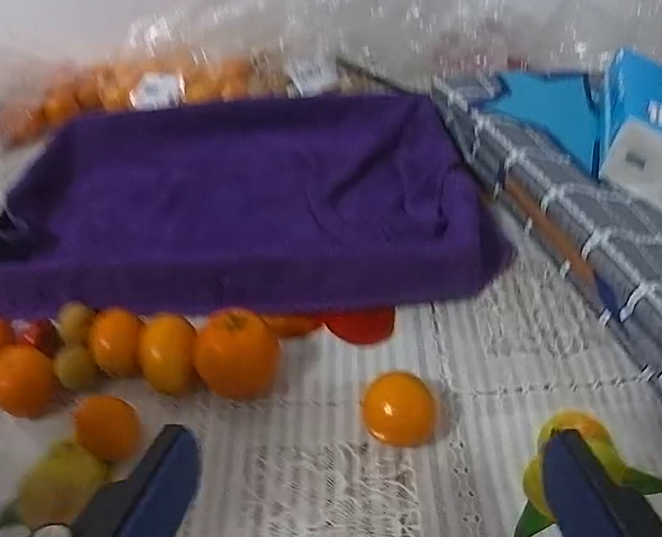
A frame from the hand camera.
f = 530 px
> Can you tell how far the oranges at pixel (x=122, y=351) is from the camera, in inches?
approx. 10 inches
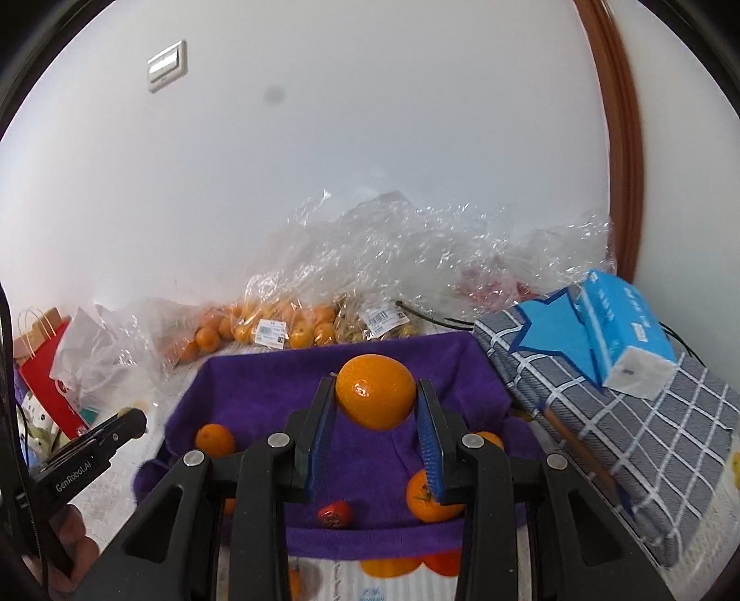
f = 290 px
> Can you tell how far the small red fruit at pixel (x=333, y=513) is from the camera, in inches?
approx. 6 inches
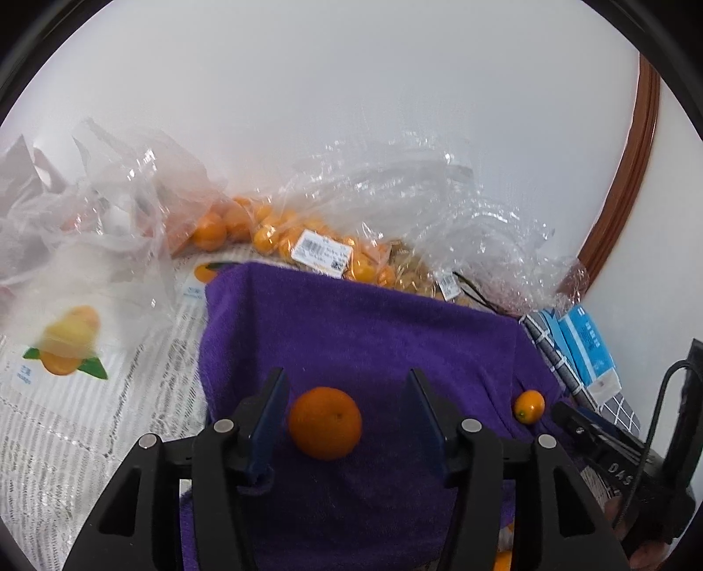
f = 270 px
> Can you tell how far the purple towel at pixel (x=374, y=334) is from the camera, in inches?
approx. 9 inches
